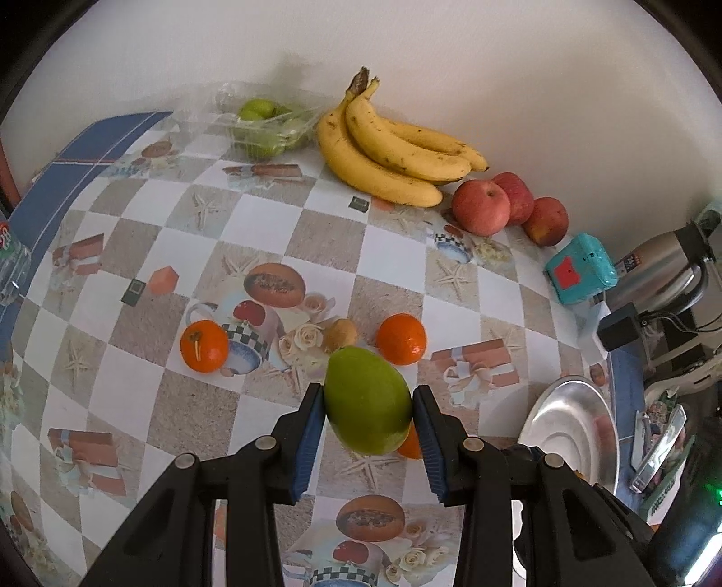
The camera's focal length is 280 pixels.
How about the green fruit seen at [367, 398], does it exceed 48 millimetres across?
no
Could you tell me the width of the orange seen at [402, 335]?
38 millimetres
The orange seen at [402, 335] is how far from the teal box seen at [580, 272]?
285 millimetres
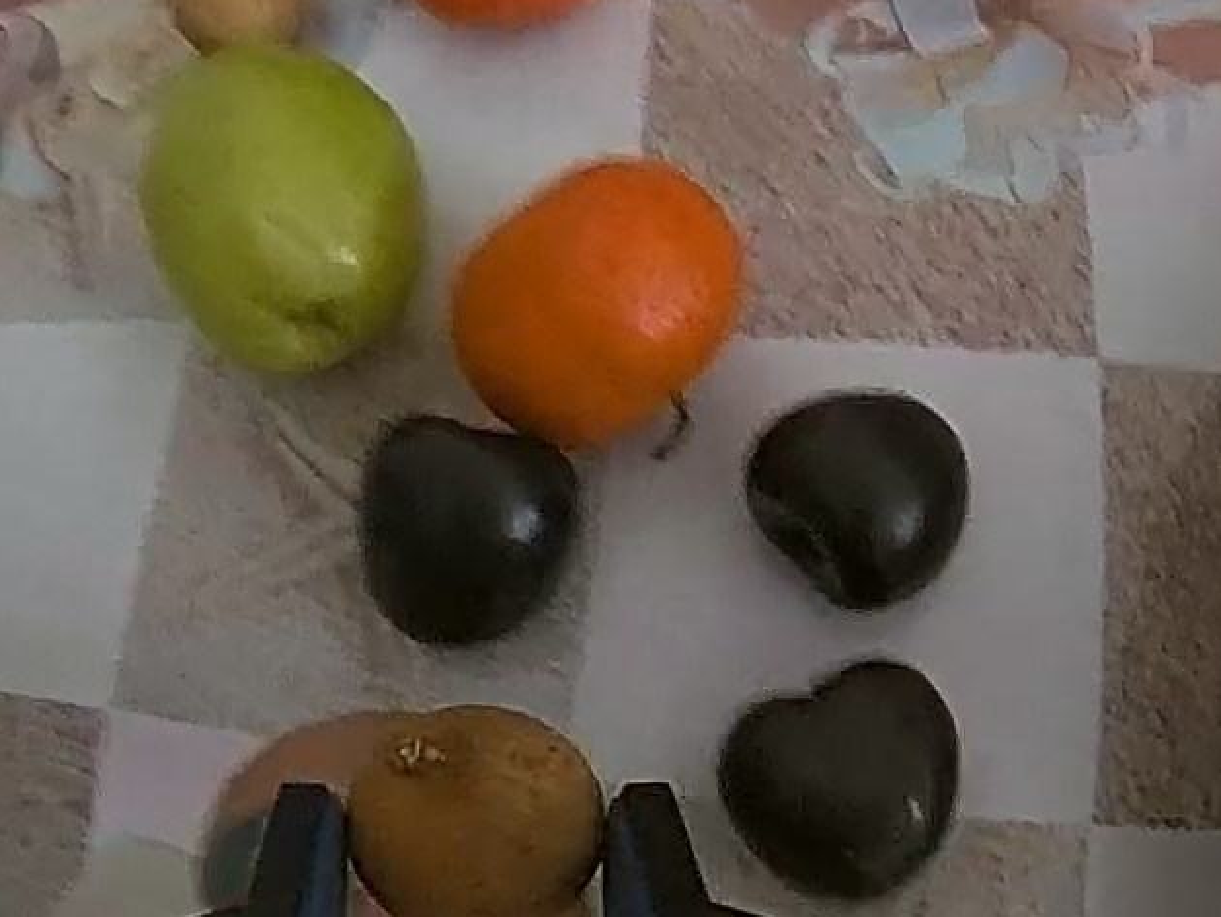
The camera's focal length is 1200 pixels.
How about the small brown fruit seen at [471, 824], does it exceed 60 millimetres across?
no
